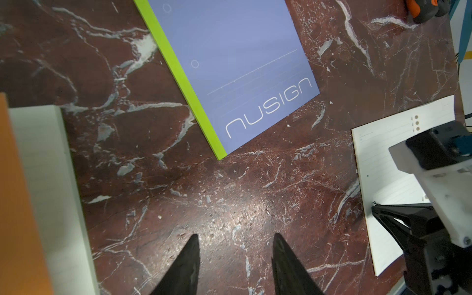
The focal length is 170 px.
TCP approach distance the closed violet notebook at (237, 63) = 0.124 m
